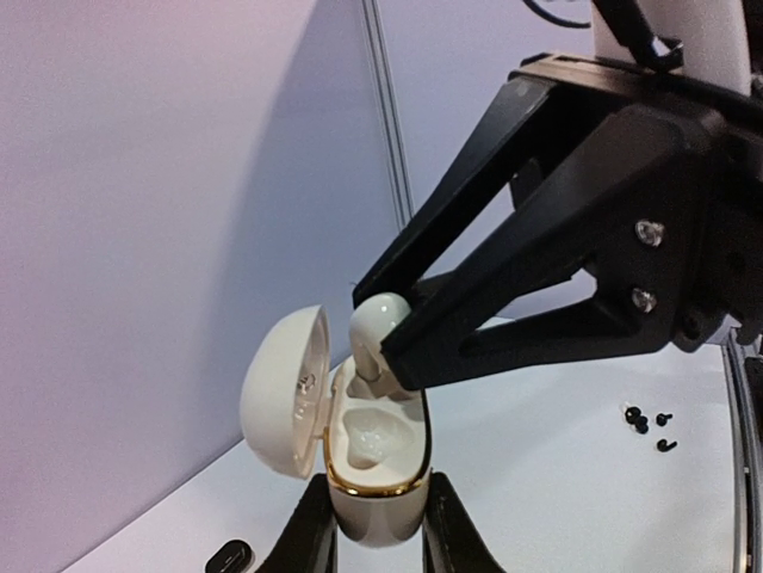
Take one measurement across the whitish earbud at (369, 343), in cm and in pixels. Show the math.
Real span ≈ 2.0 cm
Edge pixels: (358, 373), (388, 293)
Apparent span = sqrt((388 - 358)^2 + (373 - 293)^2) = 85 px
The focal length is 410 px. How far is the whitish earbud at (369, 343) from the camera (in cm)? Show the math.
Depth = focal length * real span / apparent span = 410 * 2.0 / 85 = 9.6 cm
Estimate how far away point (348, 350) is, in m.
0.83
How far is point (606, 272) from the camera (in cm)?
9.2
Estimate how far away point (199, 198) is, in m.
0.54
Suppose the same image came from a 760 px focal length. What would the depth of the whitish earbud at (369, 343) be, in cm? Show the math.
Depth = focal length * real span / apparent span = 760 * 2.0 / 85 = 17.9 cm
